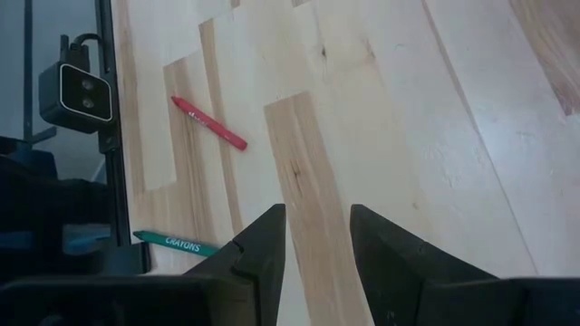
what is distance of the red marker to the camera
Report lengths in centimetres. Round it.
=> 24
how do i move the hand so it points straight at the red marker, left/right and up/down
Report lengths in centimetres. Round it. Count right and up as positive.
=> (-8, 1)
